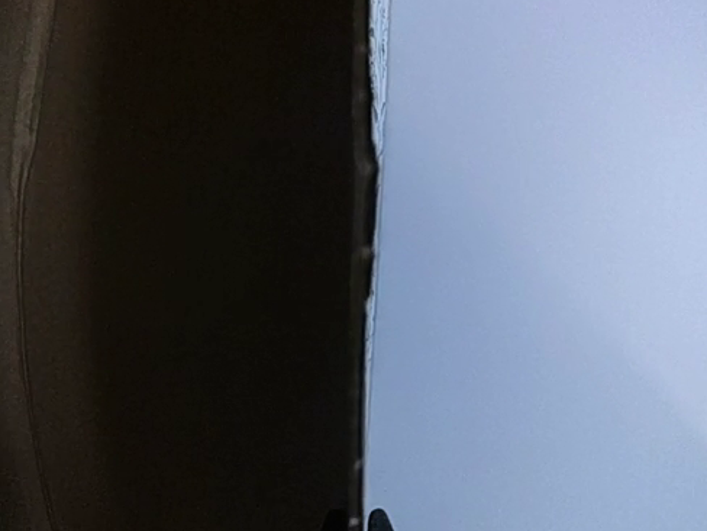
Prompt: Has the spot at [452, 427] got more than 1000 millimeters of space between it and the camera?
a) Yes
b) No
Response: b

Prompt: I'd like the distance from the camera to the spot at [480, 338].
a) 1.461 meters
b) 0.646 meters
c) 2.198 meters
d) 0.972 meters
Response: b

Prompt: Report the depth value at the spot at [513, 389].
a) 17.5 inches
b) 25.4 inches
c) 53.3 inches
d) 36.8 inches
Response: b

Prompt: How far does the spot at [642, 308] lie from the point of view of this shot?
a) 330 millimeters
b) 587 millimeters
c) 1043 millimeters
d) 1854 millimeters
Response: b

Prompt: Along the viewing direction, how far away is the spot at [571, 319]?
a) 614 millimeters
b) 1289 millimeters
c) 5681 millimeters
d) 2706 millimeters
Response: a

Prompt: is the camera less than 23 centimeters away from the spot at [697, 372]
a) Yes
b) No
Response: b

